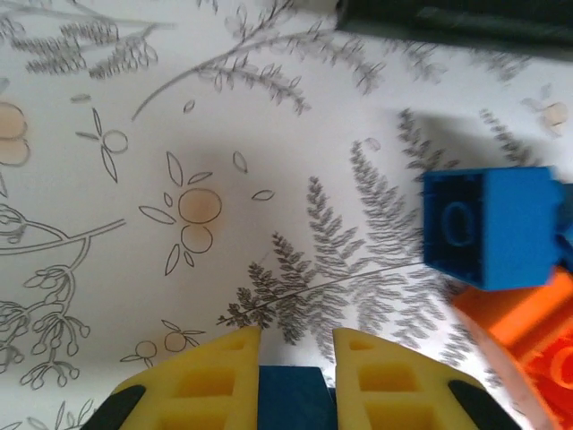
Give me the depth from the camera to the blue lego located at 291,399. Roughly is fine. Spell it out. Seventy-three millimetres
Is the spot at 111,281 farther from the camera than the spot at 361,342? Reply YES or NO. YES
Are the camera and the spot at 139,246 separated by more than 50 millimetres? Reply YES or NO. YES
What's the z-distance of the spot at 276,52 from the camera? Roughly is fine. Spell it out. One hundred six millimetres
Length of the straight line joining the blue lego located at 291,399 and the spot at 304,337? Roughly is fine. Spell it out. Forty-two millimetres
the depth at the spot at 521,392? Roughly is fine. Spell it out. One hundred seventeen millimetres
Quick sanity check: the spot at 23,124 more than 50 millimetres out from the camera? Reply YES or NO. YES
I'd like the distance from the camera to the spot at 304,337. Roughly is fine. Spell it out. One hundred fifteen millimetres
